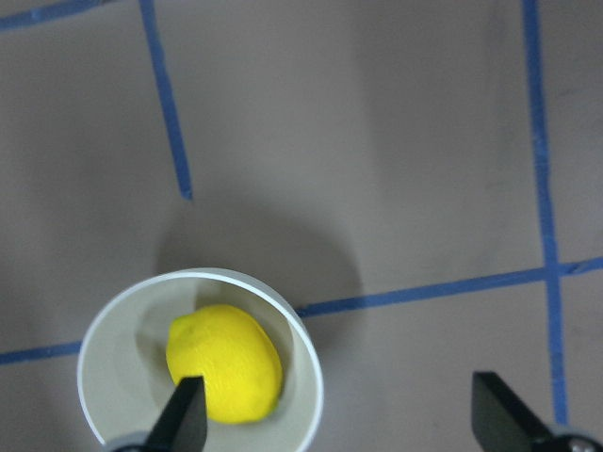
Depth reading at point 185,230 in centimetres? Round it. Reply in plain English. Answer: The camera is 34 cm from point 185,230.
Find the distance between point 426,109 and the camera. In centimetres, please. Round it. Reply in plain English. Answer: Estimated at 31 cm.
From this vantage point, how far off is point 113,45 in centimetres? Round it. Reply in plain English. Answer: Roughly 32 cm.
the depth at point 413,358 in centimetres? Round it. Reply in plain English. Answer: I'd say 35 cm.
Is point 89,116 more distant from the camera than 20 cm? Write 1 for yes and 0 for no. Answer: 1
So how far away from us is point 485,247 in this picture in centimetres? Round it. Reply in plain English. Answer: Close to 33 cm.
